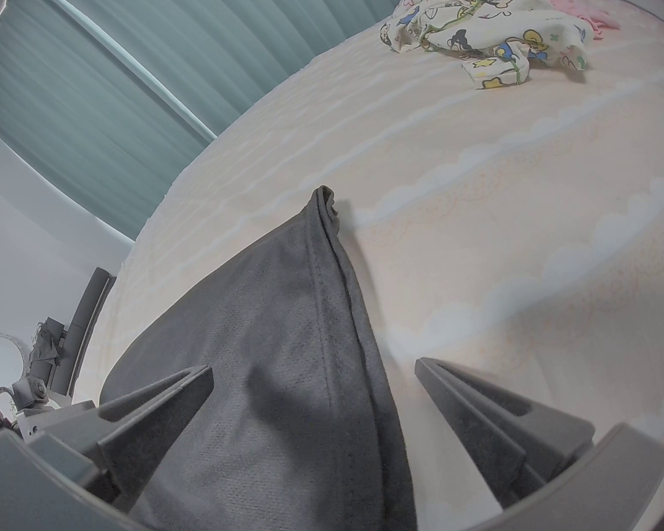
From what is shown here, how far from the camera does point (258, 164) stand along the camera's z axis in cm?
30.1

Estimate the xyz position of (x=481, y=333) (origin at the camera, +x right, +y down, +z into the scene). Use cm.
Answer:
(5.8, 2.6, 7.5)

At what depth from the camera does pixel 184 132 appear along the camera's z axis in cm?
117.1

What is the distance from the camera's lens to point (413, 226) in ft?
0.374

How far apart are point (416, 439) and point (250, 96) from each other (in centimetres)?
161.7

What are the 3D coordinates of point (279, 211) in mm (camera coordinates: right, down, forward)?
(-47, -49, 194)

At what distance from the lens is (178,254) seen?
304 mm

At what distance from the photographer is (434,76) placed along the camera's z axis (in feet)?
0.586

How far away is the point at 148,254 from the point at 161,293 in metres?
0.313

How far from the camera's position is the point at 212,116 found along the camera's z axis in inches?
45.27

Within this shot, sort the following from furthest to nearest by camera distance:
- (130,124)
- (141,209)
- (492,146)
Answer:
(141,209)
(130,124)
(492,146)

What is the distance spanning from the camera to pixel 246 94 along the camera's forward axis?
3.581 ft

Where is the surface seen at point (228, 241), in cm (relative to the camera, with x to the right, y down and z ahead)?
(-11.1, -2.5, 22.1)

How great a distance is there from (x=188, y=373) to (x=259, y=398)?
0.109ft

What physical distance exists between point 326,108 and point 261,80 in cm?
124.7

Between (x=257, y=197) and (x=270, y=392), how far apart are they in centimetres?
20.9

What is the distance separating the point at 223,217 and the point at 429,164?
0.246 metres

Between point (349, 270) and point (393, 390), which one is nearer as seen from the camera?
point (393, 390)

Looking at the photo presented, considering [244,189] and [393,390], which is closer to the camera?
[393,390]

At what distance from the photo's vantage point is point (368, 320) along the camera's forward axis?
0.322 ft

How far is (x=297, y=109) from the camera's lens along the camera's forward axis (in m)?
0.357

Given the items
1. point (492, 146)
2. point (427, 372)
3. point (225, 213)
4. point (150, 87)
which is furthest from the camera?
point (150, 87)
